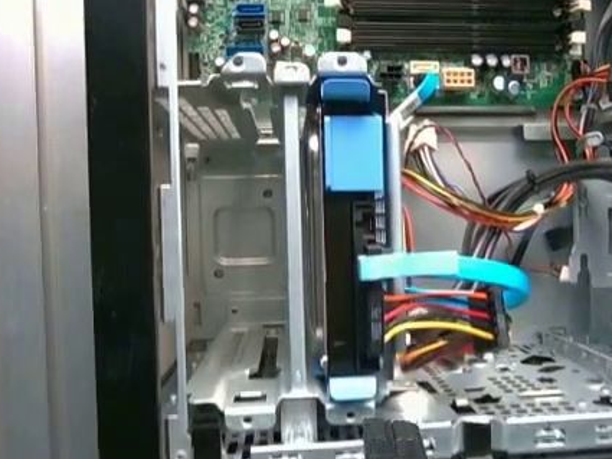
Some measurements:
### Let me know the depth of point (294, 393). I need it in meters.
approximately 0.208 m

### Is point (592, 279) farther from the camera than point (77, 210)?
no

### what depth is point (62, 206) at
I need it in meters.
approximately 0.366 m

